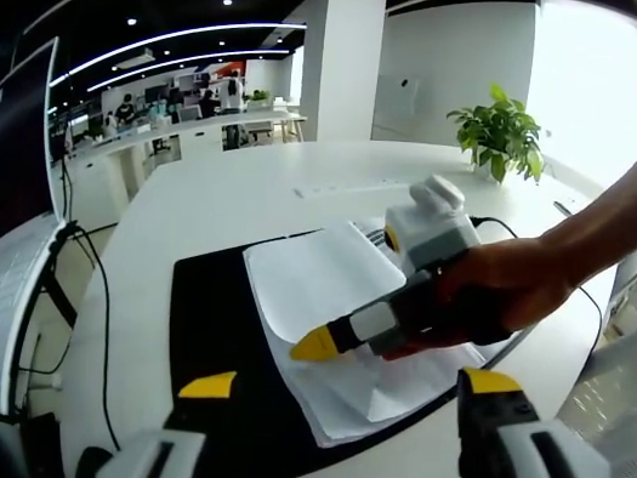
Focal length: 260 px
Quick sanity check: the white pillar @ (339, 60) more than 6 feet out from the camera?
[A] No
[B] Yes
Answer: [B] Yes
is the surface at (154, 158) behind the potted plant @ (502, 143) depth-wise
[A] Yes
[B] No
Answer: [A] Yes
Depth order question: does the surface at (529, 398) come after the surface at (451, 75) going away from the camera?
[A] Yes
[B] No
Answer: [B] No
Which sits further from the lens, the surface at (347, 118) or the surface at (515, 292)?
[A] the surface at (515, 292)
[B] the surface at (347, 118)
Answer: [B] the surface at (347, 118)
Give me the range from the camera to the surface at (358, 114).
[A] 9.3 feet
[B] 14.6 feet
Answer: [A] 9.3 feet
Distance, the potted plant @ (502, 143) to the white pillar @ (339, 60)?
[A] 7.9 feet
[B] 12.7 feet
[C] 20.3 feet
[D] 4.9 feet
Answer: [A] 7.9 feet
